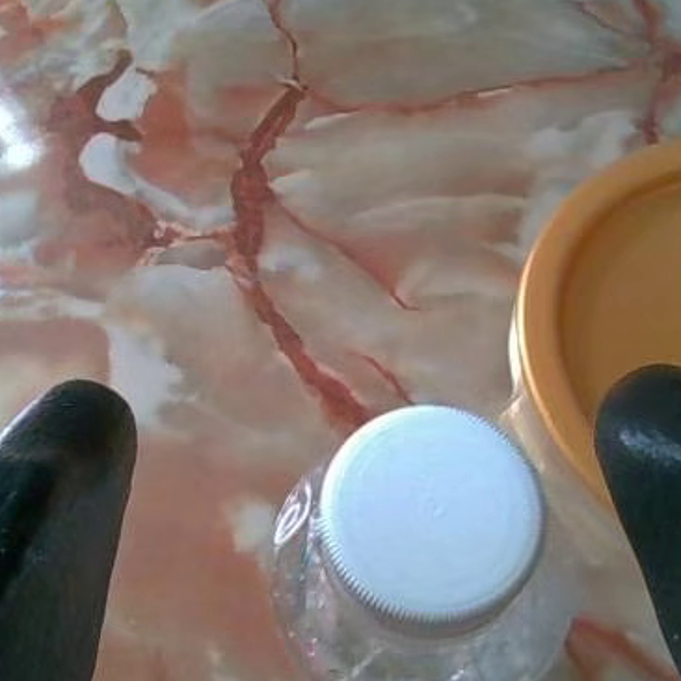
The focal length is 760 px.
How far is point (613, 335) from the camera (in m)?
0.186
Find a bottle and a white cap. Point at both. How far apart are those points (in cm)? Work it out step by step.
Bottle: at (423, 594), depth ≈ 8.5 cm
White cap: at (432, 497), depth ≈ 9.1 cm
Difference across the image ≈ 1.0 cm
Depth difference = 9.1 − 8.5 = 0.6 cm
Straight-line distance = √(difference across the image² + depth difference²) = √(1.0² + 0.6²) = 1.2 cm
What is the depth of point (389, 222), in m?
0.274
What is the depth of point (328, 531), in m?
0.091
